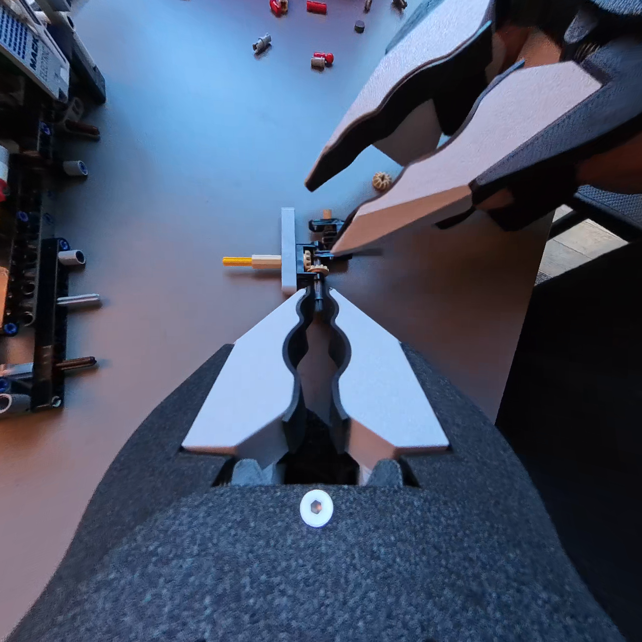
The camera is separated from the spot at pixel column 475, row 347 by 15.8 cm.
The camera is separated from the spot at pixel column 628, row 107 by 7.6 cm.
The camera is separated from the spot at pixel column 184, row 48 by 18.9 cm.
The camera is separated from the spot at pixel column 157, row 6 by 19.6 cm.
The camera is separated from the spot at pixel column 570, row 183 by 12.4 cm.
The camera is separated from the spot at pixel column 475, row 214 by 18.2 cm.
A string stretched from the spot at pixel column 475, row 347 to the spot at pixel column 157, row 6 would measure 32.5 cm.
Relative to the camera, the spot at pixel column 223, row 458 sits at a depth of 6.2 cm.
